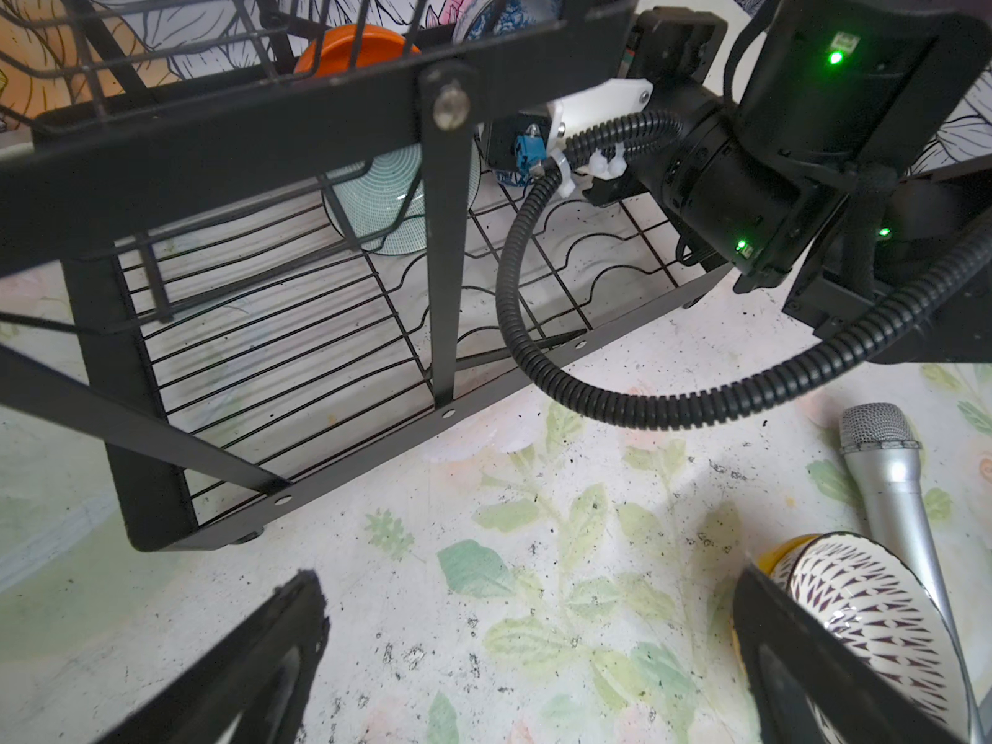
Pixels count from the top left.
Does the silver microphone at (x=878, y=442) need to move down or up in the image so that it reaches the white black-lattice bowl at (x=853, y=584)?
Down
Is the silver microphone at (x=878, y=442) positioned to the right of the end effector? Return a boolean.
True
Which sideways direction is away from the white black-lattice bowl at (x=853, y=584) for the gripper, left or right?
Left
